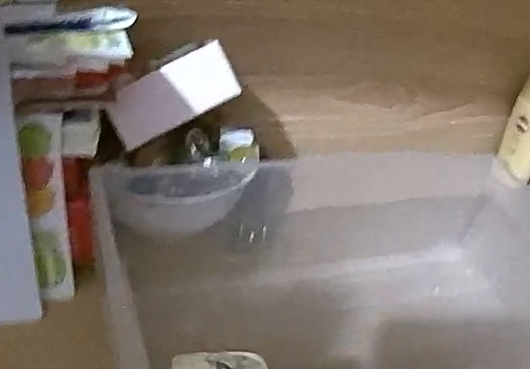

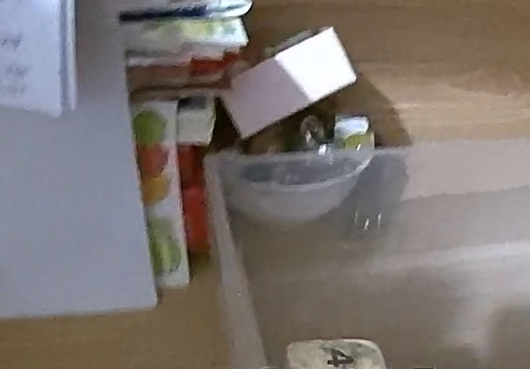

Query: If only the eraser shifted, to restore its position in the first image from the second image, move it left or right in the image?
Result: Left.
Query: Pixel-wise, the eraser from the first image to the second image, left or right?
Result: Right.
